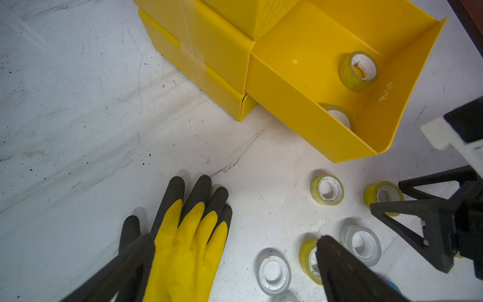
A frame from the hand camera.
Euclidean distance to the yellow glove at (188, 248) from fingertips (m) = 0.15
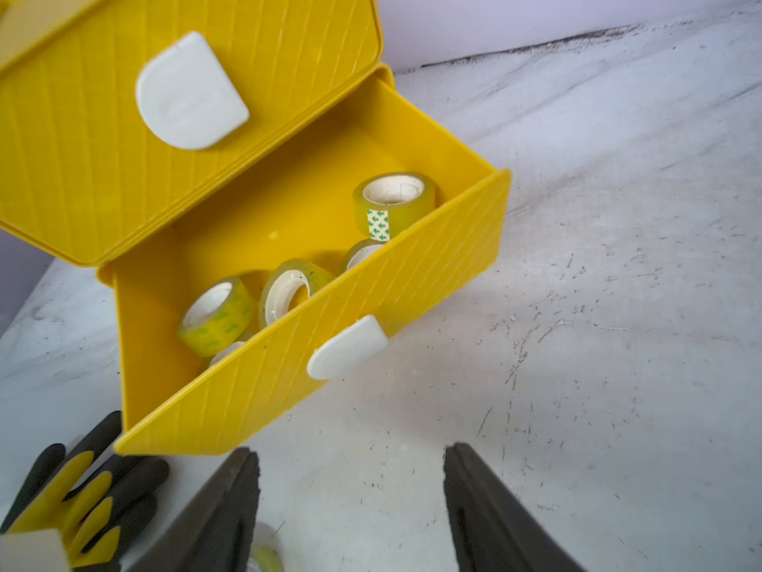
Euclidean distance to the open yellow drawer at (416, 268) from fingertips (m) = 0.08
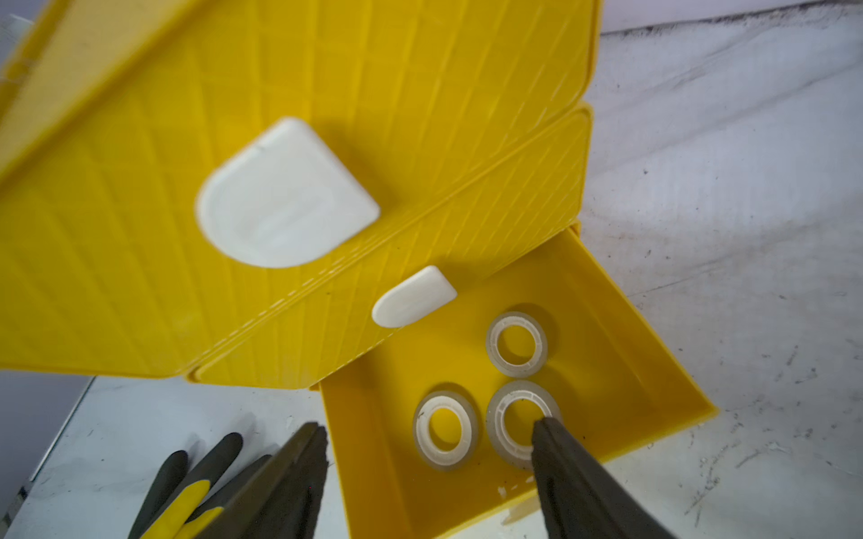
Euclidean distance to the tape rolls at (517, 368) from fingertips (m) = 0.13
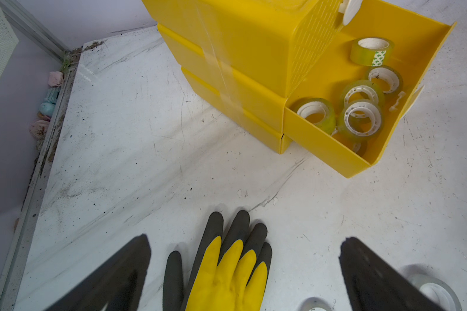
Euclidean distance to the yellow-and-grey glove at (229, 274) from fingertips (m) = 0.19
